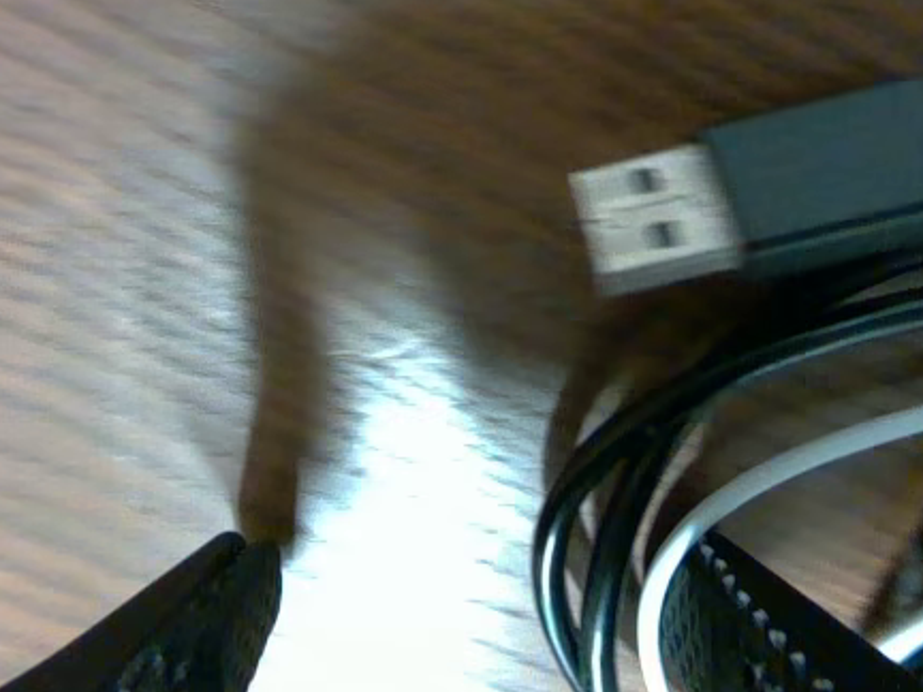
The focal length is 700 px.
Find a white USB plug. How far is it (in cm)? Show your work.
Position in the image: (661, 231)
Edges: (586, 237), (727, 202)
Span in the image = sqrt((727 - 586)^2 + (237 - 202)^2) = 145 px
True span ≈ 1.3 cm
Depth = focal length * true span / span in the image = 700 * 1.3 / 145 = 6.3 cm
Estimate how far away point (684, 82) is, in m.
0.069
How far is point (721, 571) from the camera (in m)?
0.082
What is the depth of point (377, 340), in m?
0.083
